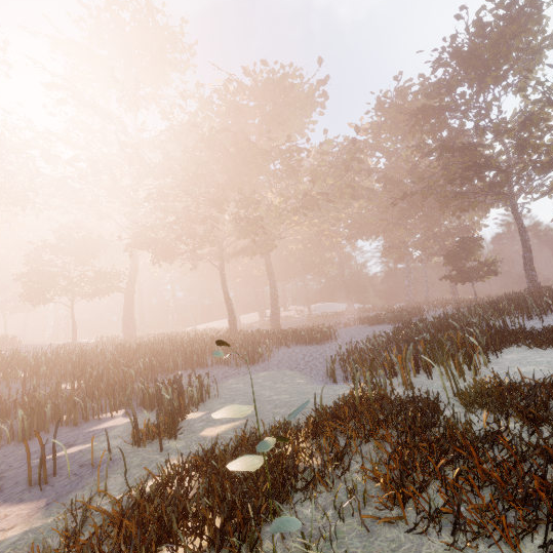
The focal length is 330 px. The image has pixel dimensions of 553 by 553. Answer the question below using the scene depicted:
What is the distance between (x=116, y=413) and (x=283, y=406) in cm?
728

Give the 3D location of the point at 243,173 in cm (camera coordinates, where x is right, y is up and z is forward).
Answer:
(-341, 1073, 3382)

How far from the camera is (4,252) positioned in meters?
48.4

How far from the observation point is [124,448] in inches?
324

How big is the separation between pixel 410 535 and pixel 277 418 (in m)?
5.12

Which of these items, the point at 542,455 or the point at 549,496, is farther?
the point at 542,455

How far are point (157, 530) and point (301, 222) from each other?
42159 millimetres

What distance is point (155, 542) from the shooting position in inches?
152

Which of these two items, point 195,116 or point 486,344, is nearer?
point 486,344

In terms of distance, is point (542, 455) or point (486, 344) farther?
point (486, 344)

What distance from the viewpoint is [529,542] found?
3.17m

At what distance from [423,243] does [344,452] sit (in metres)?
50.9

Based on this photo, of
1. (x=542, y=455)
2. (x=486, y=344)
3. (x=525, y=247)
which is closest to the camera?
(x=542, y=455)

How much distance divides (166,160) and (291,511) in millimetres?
31700

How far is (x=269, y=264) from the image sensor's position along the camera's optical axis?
44.5m

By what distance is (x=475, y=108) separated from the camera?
1210 inches

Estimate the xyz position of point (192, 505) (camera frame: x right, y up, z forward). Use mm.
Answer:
(-1127, -3061, 4547)

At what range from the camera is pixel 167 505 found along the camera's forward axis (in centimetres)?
445

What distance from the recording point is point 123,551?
3.99 meters

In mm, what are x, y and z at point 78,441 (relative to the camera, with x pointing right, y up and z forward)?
(-5712, -4749, 9741)

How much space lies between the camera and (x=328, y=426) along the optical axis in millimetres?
6670

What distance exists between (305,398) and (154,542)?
646cm

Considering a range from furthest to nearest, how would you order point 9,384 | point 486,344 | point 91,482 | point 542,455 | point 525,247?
1. point 525,247
2. point 9,384
3. point 486,344
4. point 91,482
5. point 542,455
